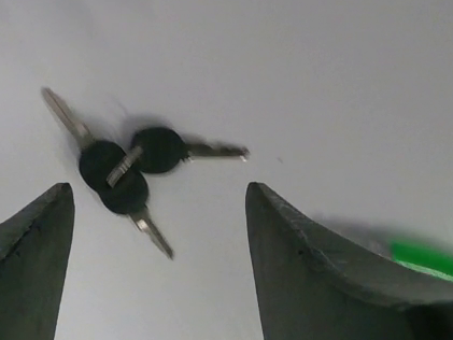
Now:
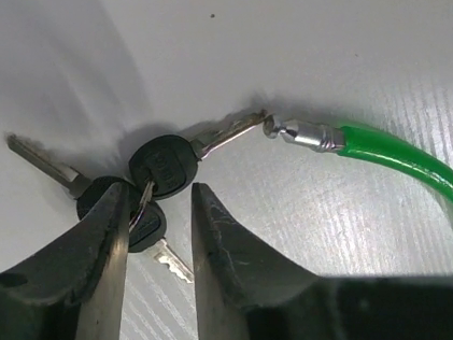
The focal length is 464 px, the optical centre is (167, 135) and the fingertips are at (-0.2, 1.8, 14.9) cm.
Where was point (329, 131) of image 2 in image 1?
[377, 246]
